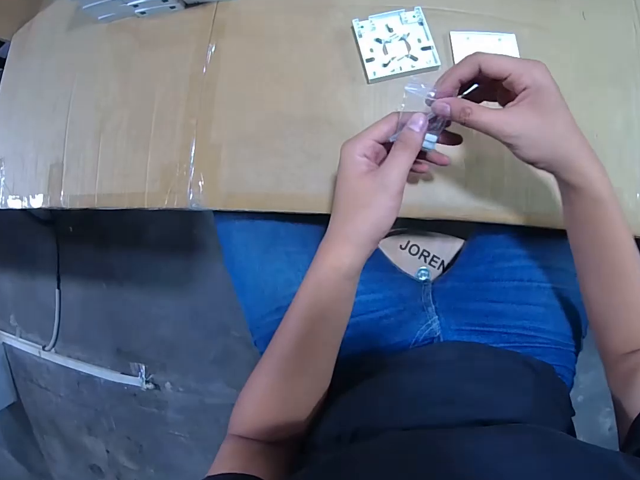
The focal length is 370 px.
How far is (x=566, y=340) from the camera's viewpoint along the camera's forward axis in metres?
0.38

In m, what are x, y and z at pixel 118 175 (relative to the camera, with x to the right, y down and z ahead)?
(-0.299, -0.095, 0.476)

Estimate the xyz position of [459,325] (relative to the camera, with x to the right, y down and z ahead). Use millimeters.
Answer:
(162, 101, 401)

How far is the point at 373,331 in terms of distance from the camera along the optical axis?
42.0 centimetres

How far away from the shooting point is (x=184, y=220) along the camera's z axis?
120.6 centimetres

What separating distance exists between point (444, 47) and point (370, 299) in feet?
1.07

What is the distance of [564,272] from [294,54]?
1.452 ft

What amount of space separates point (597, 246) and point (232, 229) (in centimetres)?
45.1

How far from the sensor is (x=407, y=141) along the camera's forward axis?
290 mm

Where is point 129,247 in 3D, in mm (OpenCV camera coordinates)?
(-736, 22, 1280)

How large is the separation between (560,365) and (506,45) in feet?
1.36

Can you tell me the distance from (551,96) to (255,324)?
0.43m

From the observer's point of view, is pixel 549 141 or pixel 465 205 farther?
pixel 465 205

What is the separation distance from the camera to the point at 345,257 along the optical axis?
0.32m

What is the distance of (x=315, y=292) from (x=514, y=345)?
24.7 cm

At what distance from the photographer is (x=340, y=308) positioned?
0.35 m

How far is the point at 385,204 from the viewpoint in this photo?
0.30m

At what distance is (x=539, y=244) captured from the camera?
0.42 meters

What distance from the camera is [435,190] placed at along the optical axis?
405mm
